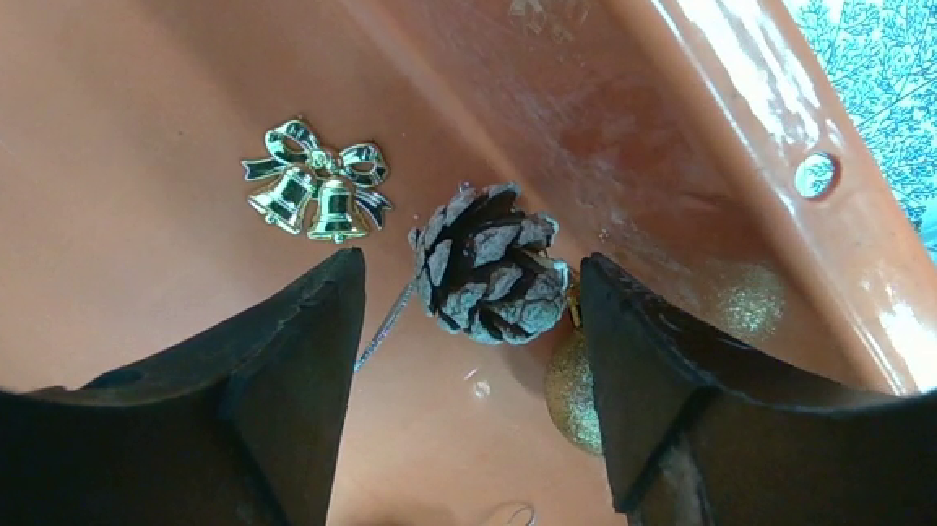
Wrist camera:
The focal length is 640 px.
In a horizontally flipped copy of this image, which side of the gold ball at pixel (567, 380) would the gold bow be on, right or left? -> Right.
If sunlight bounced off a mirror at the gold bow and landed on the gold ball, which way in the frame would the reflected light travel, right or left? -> Right.
